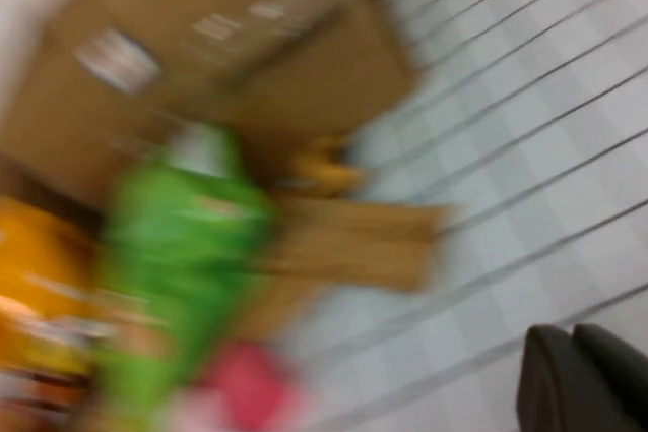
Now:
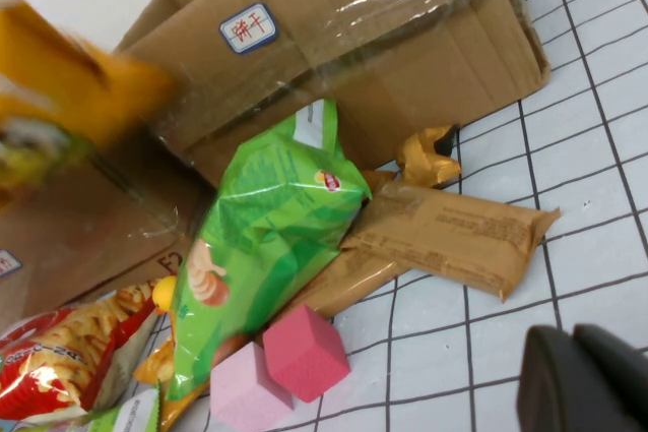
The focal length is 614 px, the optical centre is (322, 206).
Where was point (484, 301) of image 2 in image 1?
[400, 302]
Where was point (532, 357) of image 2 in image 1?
on the gripper
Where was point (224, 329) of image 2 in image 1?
[149, 374]
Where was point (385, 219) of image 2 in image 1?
[296, 235]
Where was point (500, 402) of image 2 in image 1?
[423, 401]
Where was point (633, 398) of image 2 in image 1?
on the gripper
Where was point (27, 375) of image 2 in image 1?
out of view
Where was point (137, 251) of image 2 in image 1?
hidden
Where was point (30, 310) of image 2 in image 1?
out of view
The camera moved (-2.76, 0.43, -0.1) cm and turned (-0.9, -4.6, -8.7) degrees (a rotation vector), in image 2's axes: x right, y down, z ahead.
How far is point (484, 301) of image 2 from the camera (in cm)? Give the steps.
Match in image 1: (400, 302)
Lens distortion: small
Without the rotation = (400, 302) rotated by (0.9, 4.6, 8.7) degrees = (435, 308)
Shift in x = 435 - 484 = -49 px
Pixels from centre = 435 - 322 = 113 px
Depth = (focal length * move right - pixels from centre * move ahead) / shift = (614 * (-2.76) - 113 * (-0.1)) / (-49) = (-1694.64 - (-11.3)) / (-49) = -1683.34 / (-49) = 34.4 cm
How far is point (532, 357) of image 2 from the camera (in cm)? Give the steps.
Match in image 1: it moves with the camera, so can't triangulate
Estimated depth ≈ 11.1 cm
